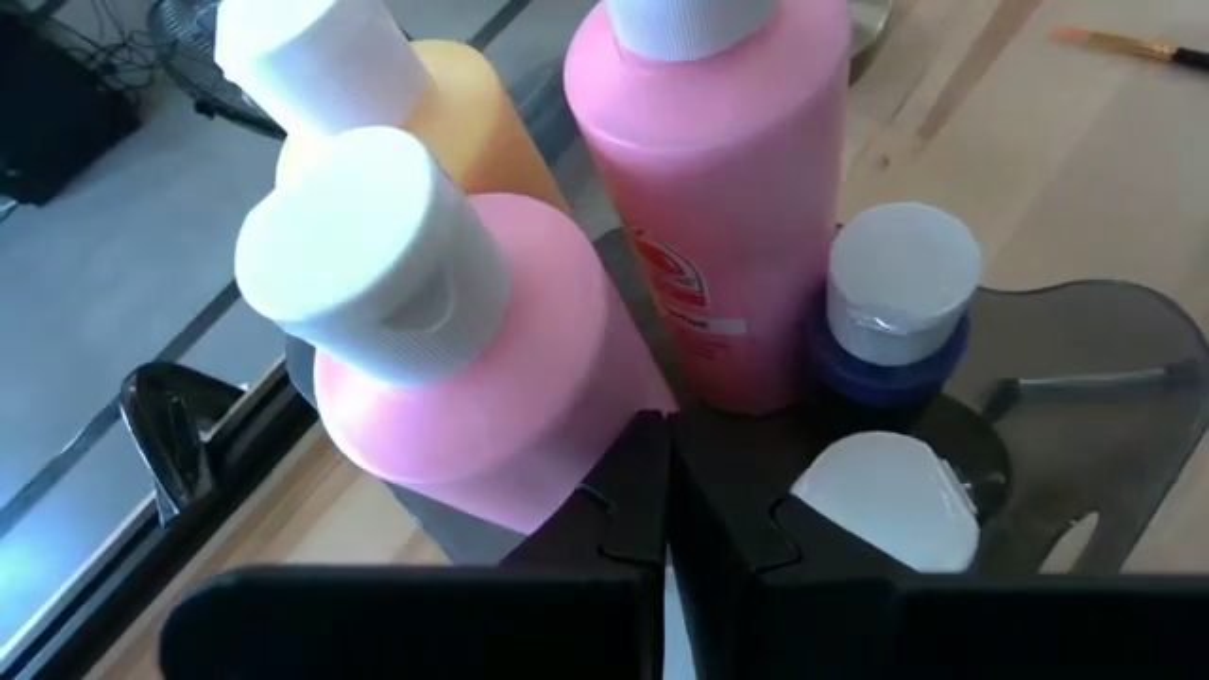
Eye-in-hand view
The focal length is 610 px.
Using top-left origin pixel coordinates, which of the white cap at 371,267 or the pink bottle at 488,376 has the minimum vertical coordinate?

the white cap

Suppose the photo is turned upside down. Does the pink bottle at 488,376 end up nearer the bottom than the white cap at 371,267?

no

